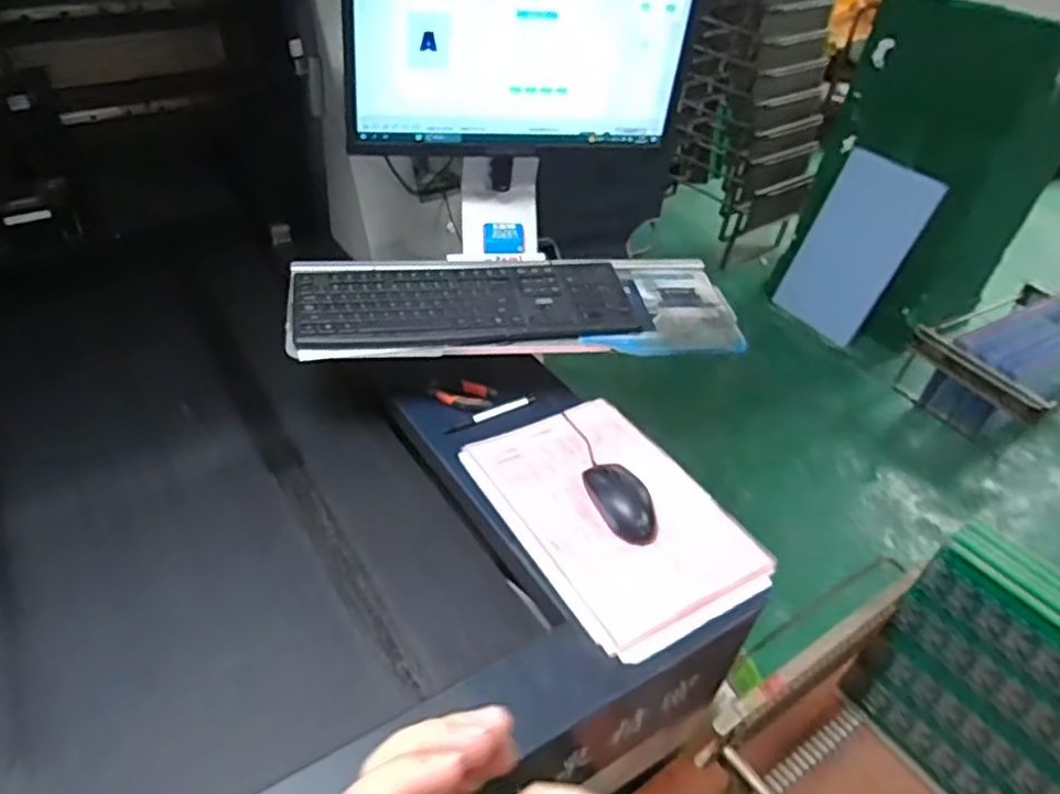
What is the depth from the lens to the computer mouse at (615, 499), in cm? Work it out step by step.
Opposite edges: (598, 463), (649, 544)
Actual size across the view ≈ 10.9 cm
Size in the image = √((649 − 598)² + (544 − 463)²) = 96 px
Focal length ≈ 720 px
Distance from the camera = focal length × actual size / size in the image = 720 × 10.9 / 96 = 81.8 cm
